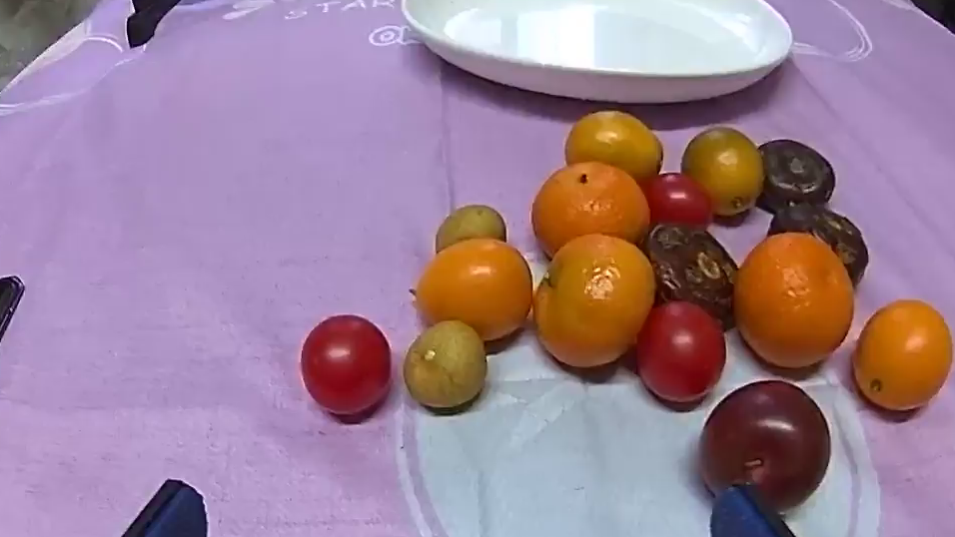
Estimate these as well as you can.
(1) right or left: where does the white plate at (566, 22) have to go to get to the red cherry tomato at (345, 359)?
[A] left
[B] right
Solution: [A]
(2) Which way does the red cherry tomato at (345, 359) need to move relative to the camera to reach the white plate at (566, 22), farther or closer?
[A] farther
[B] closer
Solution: [A]
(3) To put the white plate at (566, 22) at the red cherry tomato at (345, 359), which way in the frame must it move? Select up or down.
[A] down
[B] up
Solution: [A]
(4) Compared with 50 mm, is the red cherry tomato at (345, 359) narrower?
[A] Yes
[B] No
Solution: [A]
